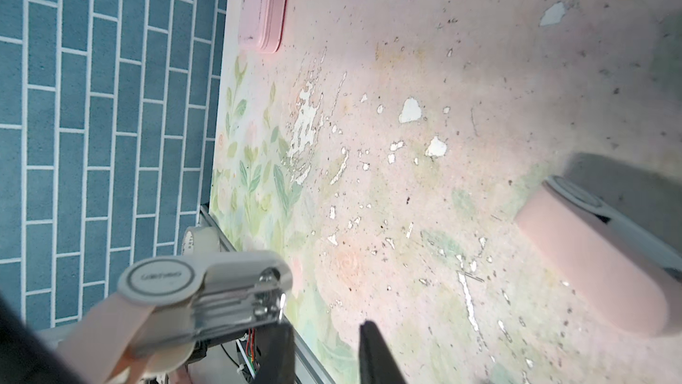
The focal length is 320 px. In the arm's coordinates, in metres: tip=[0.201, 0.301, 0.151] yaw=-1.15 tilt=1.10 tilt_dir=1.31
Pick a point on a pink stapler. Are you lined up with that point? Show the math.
Pink stapler: at (174, 303)
Spot straight below the gripper: (318, 338)
Gap right in the picture ≈ -0.025 m
Gap up in the picture ≈ 0.009 m
Picture right, in the arm's axes = (cos(yaw), sin(yaw)) = (cos(-1.15), sin(-1.15)) = (0.408, -0.913)
Picture up, in the arm's axes = (-sin(yaw), cos(yaw)) = (0.913, 0.408)
Move = gap right × picture right + gap up × picture up = -0.025 × (0.408, -0.913) + 0.009 × (0.913, 0.408) = (-0.002, 0.026) m
New position = tip + move = (0.201, 0.301) + (-0.002, 0.026) = (0.199, 0.327) m
Length of the move = √((-0.002)² + 0.026²) = 0.026 m
Lined up (within 0.02 m)? 0.026 ≥ 0.02, so no
